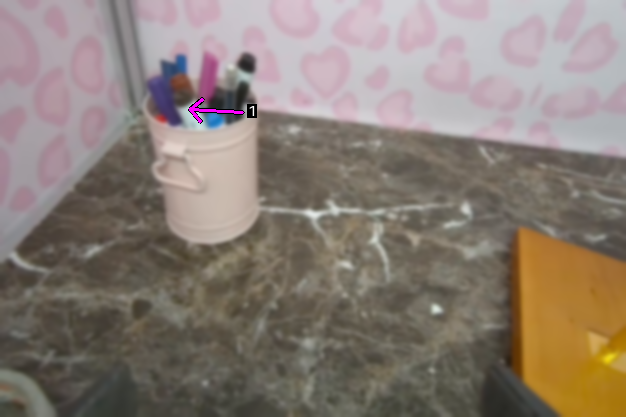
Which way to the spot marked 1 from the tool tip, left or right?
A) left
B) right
A) left
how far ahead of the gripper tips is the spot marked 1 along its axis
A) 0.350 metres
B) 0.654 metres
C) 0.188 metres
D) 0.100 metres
C) 0.188 metres
